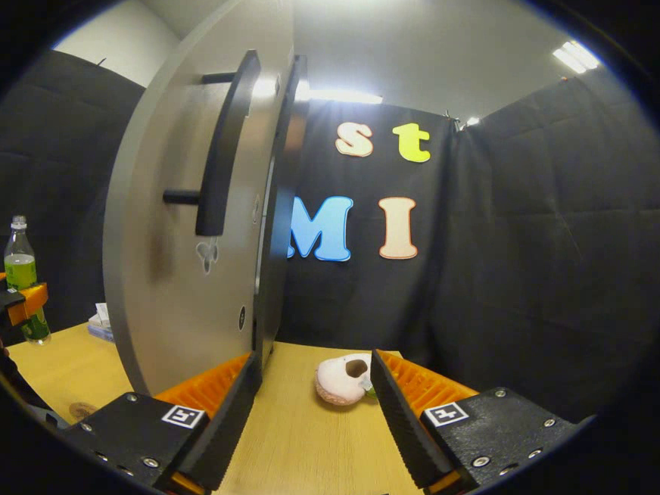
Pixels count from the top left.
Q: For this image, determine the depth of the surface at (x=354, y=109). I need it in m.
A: ~1.055 m
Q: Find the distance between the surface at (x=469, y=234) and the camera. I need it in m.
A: ~0.860 m
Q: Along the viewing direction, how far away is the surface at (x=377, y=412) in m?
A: ~0.459 m
